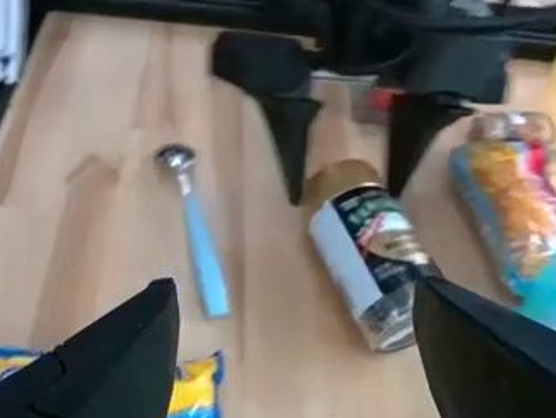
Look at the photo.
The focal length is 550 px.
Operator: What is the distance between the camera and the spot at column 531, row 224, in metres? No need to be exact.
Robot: 0.36 metres.
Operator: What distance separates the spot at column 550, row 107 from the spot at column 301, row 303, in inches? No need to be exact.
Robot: 13 inches.
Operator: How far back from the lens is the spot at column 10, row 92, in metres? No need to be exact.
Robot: 0.43 metres.
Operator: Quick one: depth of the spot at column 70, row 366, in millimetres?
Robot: 68 millimetres.
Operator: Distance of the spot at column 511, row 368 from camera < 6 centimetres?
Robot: No.
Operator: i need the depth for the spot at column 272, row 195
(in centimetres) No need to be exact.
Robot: 41 centimetres.
